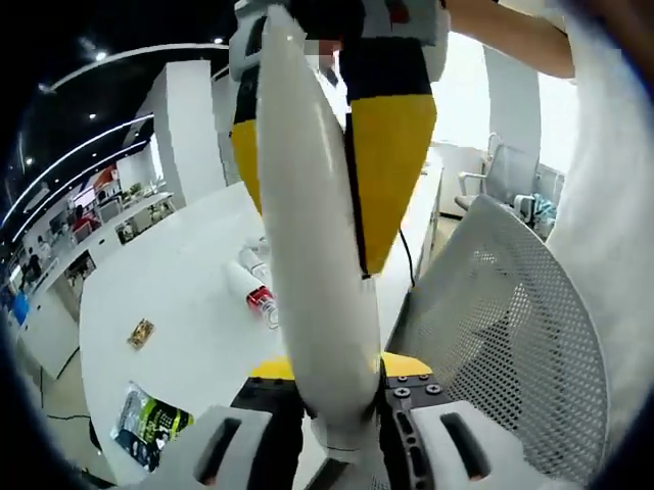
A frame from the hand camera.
1. The surface at (476, 165) or the white table at (184, 305), which one's closer?
the white table at (184, 305)
2. Is the surface at (250, 216) nearer to the camera than the surface at (272, 331), or the other way round?
the surface at (272, 331)
3. how far is it the surface at (233, 393) to the white table at (184, 305)
22 centimetres
4. is the surface at (233, 393) more distant from the lens than the surface at (446, 206)
no
5. how far between the surface at (272, 331) and the surface at (446, 206)
230 centimetres
6. The surface at (344, 418) — depth?
6 centimetres
